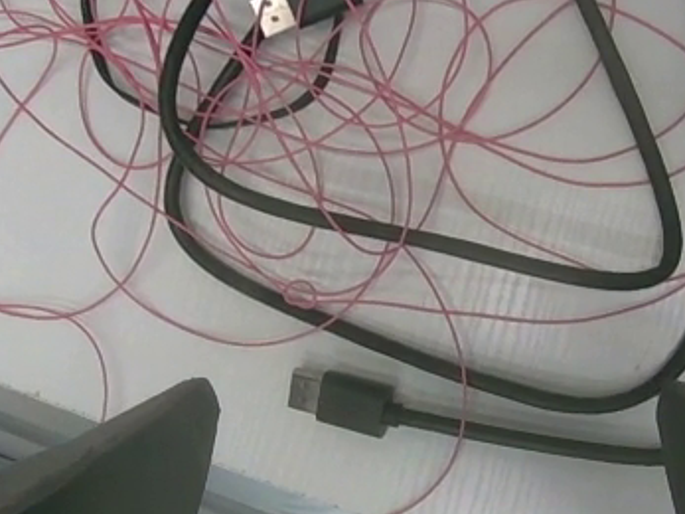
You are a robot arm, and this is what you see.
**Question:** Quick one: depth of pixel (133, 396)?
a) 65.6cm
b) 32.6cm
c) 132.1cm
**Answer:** b)

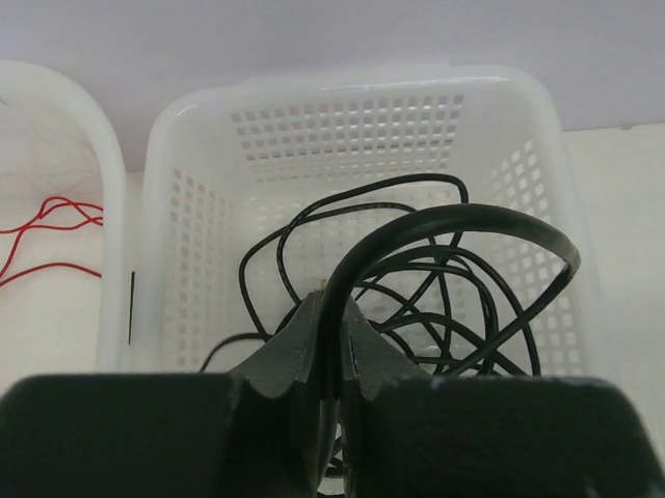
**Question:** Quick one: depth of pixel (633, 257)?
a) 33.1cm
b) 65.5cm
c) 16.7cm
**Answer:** a)

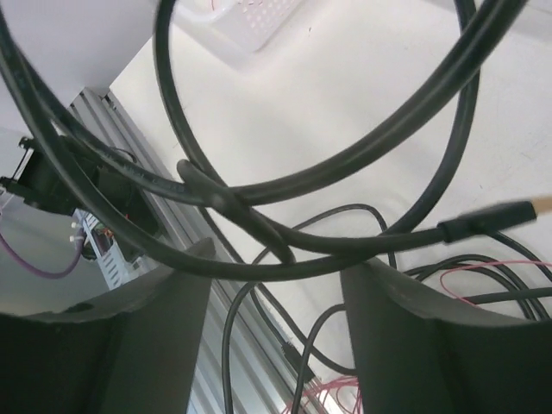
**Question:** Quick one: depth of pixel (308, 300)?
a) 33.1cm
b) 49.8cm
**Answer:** a)

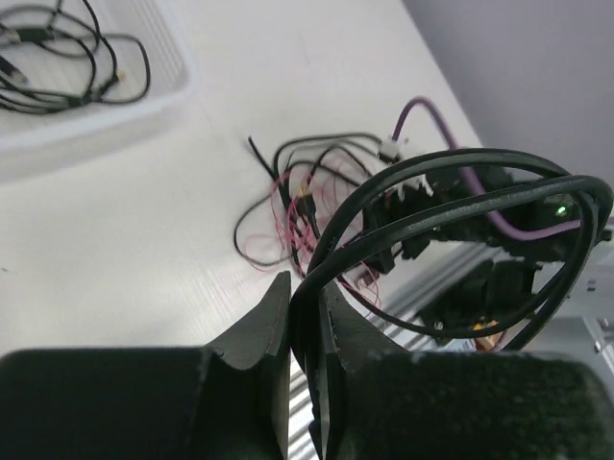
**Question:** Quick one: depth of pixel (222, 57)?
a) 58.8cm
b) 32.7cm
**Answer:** a)

